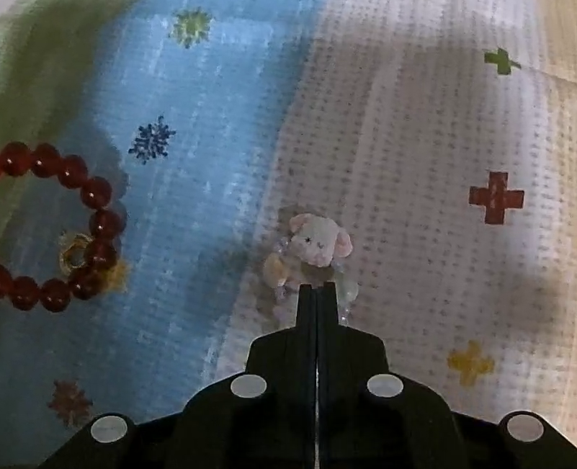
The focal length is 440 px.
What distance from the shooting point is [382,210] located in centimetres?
15.4

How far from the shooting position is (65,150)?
0.623 ft

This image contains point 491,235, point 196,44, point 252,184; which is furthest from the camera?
point 196,44

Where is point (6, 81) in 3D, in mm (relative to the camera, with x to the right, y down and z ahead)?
(-167, -84, 209)

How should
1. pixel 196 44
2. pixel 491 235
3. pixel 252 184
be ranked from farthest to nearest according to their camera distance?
pixel 196 44, pixel 252 184, pixel 491 235

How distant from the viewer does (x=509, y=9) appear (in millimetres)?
165

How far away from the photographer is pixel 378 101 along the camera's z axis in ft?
0.541

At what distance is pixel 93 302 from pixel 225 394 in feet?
0.361

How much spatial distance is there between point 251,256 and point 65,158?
0.271 ft

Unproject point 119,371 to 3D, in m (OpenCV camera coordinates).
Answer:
(-0.066, 0.054, 0.158)

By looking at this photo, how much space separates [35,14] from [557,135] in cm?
29.4

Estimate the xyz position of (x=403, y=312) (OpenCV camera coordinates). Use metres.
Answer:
(0.038, 0.027, 0.144)

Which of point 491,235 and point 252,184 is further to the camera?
point 252,184

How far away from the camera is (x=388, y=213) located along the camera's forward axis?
154mm

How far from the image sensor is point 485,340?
0.447ft

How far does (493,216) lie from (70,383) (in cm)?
17.7

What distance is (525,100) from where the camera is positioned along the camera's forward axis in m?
0.152

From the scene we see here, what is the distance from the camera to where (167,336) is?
0.159 metres

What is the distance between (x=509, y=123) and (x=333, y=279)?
90 millimetres

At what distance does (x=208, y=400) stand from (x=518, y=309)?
0.109 metres

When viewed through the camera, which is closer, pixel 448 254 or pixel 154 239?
pixel 448 254

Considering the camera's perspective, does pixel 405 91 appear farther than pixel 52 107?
No

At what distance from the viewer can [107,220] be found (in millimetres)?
171
